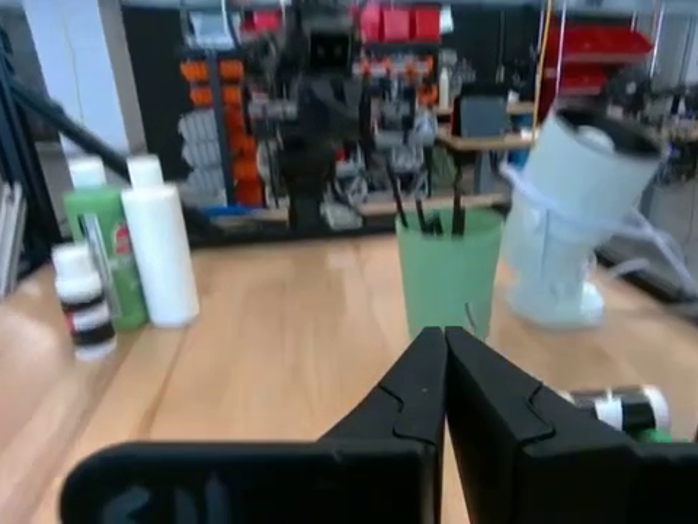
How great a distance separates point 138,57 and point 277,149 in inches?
132.81

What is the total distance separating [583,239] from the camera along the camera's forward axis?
16.31 inches

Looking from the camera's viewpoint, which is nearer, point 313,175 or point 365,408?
point 365,408

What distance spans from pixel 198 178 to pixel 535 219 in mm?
2488

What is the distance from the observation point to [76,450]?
0.338 meters

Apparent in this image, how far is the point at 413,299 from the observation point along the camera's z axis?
377 millimetres

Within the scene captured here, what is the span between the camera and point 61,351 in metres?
0.464

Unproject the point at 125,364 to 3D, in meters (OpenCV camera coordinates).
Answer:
(-0.195, 0.090, 0.435)

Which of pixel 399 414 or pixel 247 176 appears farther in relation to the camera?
pixel 247 176

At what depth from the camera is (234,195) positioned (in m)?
2.643

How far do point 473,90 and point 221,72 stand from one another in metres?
1.209

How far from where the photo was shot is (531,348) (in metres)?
0.416

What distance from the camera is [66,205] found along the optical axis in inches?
16.97

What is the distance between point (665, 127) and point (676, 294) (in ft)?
7.948

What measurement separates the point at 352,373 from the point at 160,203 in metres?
0.235

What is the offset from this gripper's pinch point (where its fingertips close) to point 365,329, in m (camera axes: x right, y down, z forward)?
(-0.004, 0.047, 0.358)

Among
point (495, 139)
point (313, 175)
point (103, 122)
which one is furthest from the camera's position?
point (103, 122)

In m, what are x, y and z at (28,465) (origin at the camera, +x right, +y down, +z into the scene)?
(-0.209, 0.133, 0.330)

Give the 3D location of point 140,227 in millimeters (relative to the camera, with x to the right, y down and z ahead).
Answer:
(-190, -31, 455)

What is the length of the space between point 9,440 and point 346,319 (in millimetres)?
278

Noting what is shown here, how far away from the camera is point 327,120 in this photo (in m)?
0.466

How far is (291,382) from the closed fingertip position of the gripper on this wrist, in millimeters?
305

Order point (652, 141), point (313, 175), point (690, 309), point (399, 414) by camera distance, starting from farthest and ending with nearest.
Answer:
point (313, 175) > point (690, 309) > point (652, 141) > point (399, 414)

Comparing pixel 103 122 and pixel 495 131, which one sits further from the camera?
pixel 103 122

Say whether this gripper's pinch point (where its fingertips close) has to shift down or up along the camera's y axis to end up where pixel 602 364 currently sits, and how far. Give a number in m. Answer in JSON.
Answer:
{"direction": "down", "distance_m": 0.069}

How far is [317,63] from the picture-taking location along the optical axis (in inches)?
19.44

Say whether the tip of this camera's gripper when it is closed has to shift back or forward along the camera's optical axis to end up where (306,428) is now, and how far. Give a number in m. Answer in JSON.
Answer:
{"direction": "forward", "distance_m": 0.233}
